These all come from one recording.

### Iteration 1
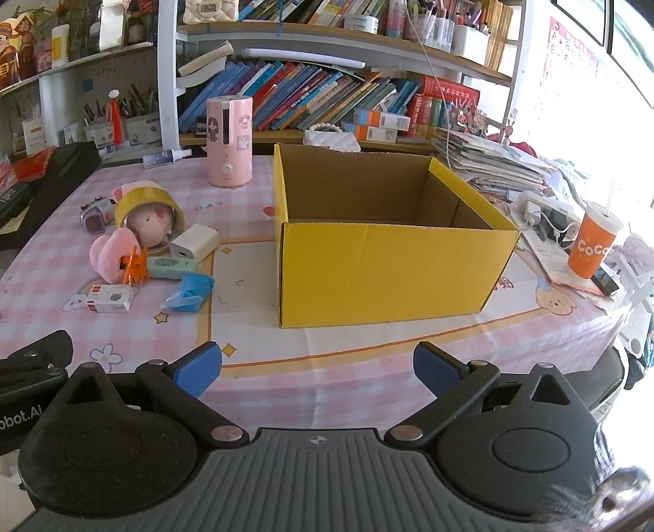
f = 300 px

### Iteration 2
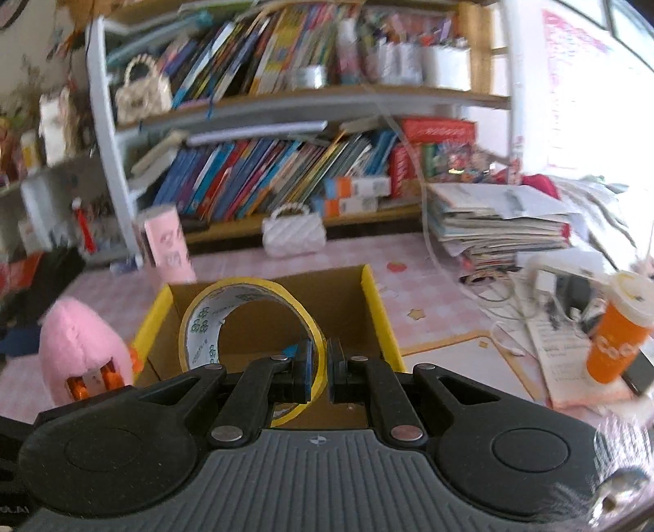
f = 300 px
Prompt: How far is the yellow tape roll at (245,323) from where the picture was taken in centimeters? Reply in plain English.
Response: The z-distance from the camera to the yellow tape roll at (245,323) is 36.0 cm.

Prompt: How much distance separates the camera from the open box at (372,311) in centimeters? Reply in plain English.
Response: The open box at (372,311) lies at roughly 28.7 cm from the camera.

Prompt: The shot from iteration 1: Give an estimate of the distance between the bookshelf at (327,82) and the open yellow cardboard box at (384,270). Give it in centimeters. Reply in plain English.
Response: A straight line from the bookshelf at (327,82) to the open yellow cardboard box at (384,270) would be 63.3 cm long.

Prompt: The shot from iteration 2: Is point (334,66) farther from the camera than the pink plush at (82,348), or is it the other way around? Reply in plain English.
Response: Of point (334,66) and the pink plush at (82,348), the more remote from the camera is point (334,66).

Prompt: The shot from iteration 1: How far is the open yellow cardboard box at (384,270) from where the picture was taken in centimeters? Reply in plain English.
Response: In camera coordinates, the open yellow cardboard box at (384,270) has a depth of 25.9 cm.

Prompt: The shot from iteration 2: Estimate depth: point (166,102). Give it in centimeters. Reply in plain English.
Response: As far as I can tell, point (166,102) is 50.6 cm from the camera.

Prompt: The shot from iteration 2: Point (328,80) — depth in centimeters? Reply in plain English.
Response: Measured from the camera, point (328,80) is 55.7 cm away.

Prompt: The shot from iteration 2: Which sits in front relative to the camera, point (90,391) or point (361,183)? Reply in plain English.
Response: In the comparison between point (90,391) and point (361,183), the closer to the camera is point (90,391).

